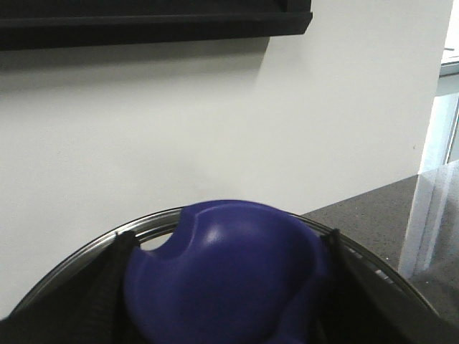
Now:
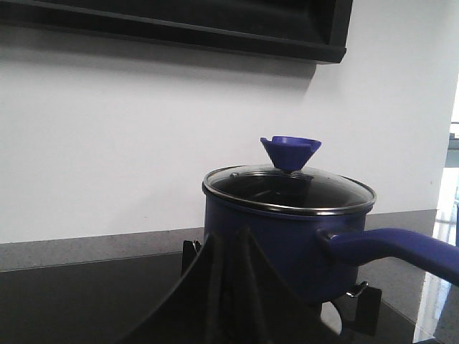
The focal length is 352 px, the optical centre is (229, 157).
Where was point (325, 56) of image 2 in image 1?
[280, 29]
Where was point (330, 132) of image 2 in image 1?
[294, 118]
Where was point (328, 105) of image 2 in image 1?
[289, 85]
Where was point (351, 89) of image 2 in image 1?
[318, 57]
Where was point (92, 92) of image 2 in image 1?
out of view
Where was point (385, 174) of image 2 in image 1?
[362, 152]
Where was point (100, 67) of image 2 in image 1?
out of view
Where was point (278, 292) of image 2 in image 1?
on the gripper
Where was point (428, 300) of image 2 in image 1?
out of view
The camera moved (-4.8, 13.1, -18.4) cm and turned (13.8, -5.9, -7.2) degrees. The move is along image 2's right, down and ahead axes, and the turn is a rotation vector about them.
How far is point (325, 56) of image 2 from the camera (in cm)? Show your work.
In image 1: (280, 29)
Lens distortion: small
Without the rotation = (280, 29) rotated by (-13.8, 5.9, 7.2) degrees = (324, 126)
Parallax in y = 126 - 56 = 70 px
Pixels from centre = 126 - 157 = -31 px
Depth = (focal length * move down - pixels from centre * move ahead) / parallax = (352 * 13.1 - (-31) * (-18.4)) / 70 = (4611.2 - 570.4) / 70 = 4040.8 / 70 = 57.7 cm
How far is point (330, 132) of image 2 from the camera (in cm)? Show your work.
In image 1: (294, 118)
Lens distortion: small
Without the rotation = (294, 118) rotated by (-13.8, 5.9, 7.2) degrees = (332, 214)
Parallax in y = 214 - 132 = 82 px
Pixels from centre = 214 - 157 = 57 px
Depth = (focal length * move down - pixels from centre * move ahead) / parallax = (352 * 13.1 - 57 * (-18.4)) / 82 = (4611.2 - (-1048.8)) / 82 = 5660 / 82 = 69.0 cm
